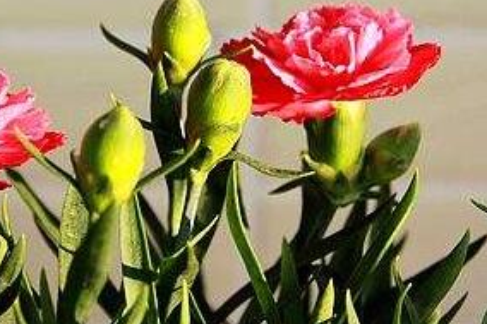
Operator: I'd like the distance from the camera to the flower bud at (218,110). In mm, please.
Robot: 462
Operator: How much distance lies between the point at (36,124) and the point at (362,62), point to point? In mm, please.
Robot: 74
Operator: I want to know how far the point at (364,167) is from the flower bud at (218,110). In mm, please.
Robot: 59
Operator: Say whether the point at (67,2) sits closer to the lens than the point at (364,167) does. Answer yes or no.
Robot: No
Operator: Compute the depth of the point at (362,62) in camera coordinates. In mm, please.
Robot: 489
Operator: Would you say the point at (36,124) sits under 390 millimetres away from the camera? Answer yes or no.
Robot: No
